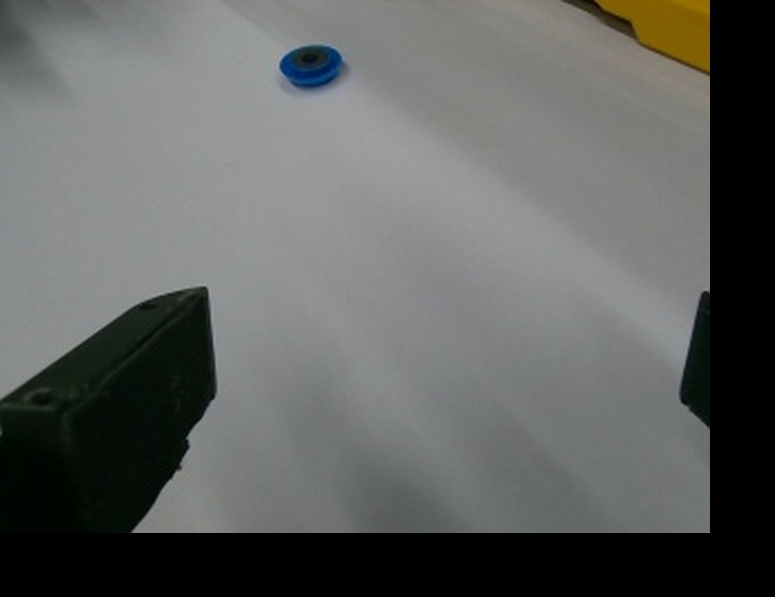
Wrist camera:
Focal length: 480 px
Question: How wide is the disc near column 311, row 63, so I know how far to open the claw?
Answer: 0.029 metres

